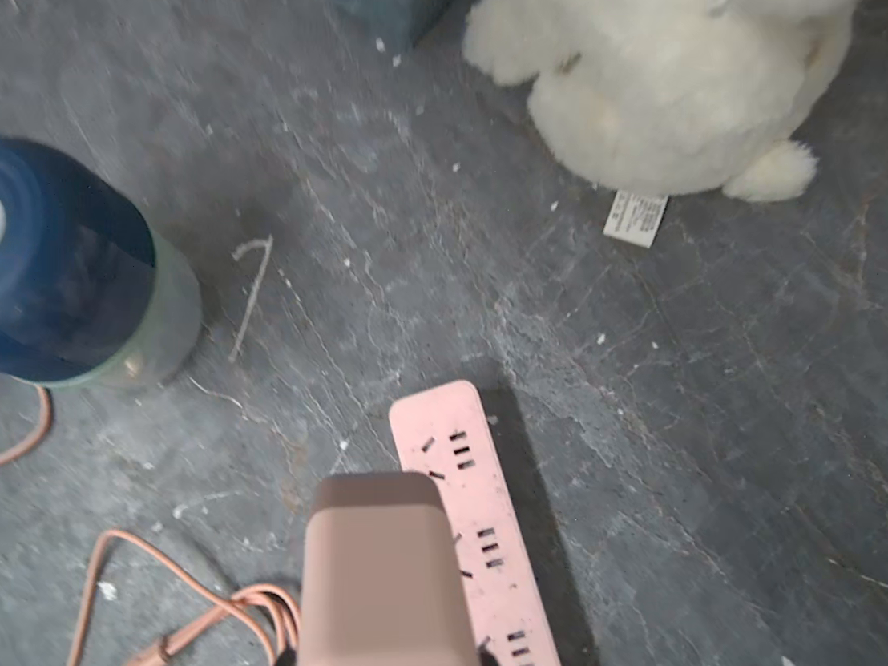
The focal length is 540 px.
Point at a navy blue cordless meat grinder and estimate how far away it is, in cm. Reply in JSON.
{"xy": [22, 261], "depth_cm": 18.8}
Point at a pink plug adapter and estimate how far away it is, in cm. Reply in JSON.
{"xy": [384, 603], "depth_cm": 7.9}
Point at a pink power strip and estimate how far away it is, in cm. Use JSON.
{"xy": [497, 554], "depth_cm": 24.2}
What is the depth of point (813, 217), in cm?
28.2
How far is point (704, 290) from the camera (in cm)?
28.0
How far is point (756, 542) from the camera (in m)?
0.26
